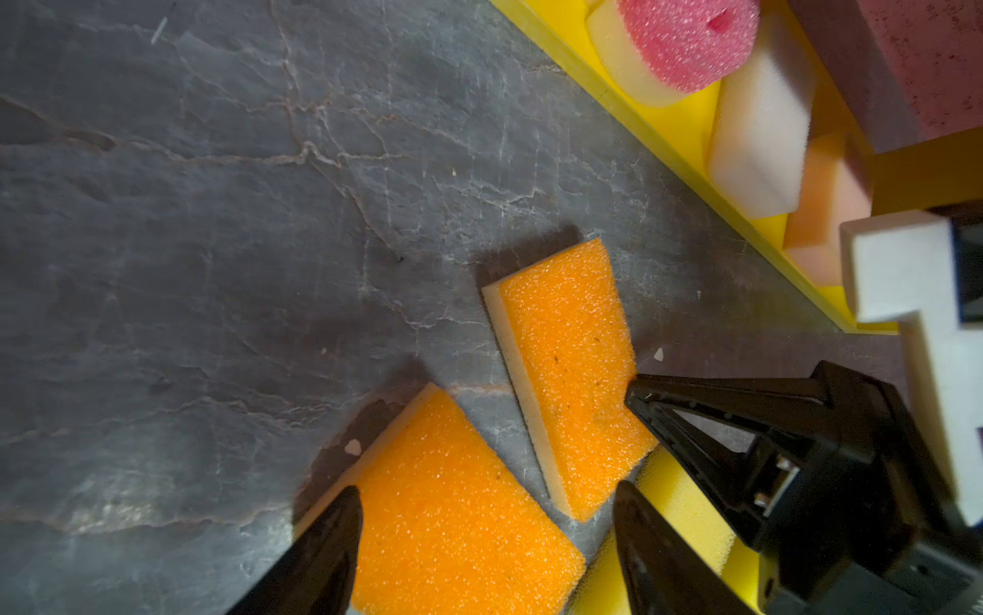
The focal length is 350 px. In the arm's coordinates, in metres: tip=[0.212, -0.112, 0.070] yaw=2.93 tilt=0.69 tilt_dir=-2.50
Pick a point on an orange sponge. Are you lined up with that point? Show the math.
Orange sponge: at (554, 306)
Going straight down, the gripper lands at: (428, 450)
Offset right in the image ≈ 0.061 m
Offset up in the image ≈ 0.053 m
Image right, in the arm's axes = (cos(yaw), sin(yaw)) = (cos(2.93), sin(2.93)) = (-0.978, 0.210)
Image up, in the arm's axes = (-sin(yaw), cos(yaw)) = (-0.210, -0.978)
Move = offset right · image right + offset up · image up = 0.061 · (-0.978, 0.210) + 0.053 · (-0.210, -0.978) = (-0.071, -0.039) m
Target = tip + move = (0.212, -0.112) + (-0.071, -0.039) = (0.141, -0.151) m
Length of the move = √((-0.071)² + (-0.039)²) = 0.081 m
Lined up (within 0.02 m)? 0.081 ≥ 0.02, so no
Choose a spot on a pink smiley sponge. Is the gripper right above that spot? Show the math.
Pink smiley sponge: at (670, 45)
Going straight down, the gripper lands at: (428, 450)
Offset right in the image ≈ 0.113 m
Offset up in the image ≈ 0.172 m
Image right, in the arm's axes = (cos(yaw), sin(yaw)) = (cos(2.93), sin(2.93)) = (-0.978, 0.210)
Image up, in the arm's axes = (-sin(yaw), cos(yaw)) = (-0.210, -0.978)
Move = offset right · image right + offset up · image up = 0.113 · (-0.978, 0.210) + 0.172 · (-0.210, -0.978) = (-0.147, -0.144) m
Target = tip + move = (0.212, -0.112) + (-0.147, -0.144) = (0.065, -0.256) m
Length of the move = √((-0.147)² + (-0.144)²) = 0.206 m
Lined up (within 0.02 m)? 0.206 ≥ 0.02, so no
